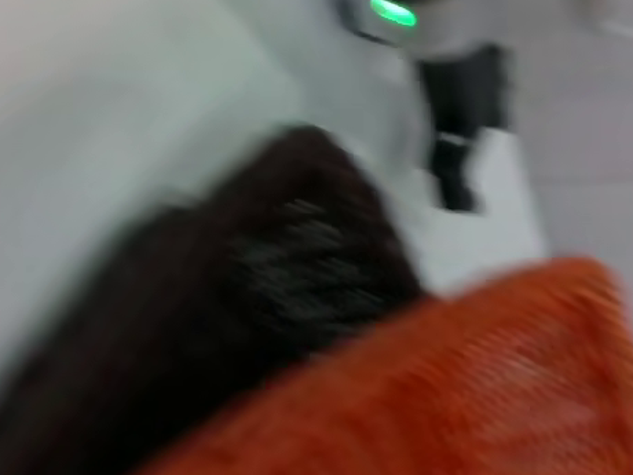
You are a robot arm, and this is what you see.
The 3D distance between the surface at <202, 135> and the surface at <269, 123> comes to 44 millimeters.
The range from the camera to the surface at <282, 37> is 403 millimeters.
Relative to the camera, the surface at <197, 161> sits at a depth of 364 millimeters.
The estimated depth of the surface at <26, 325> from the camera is 303 millimeters.
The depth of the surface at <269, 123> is 398 millimeters.
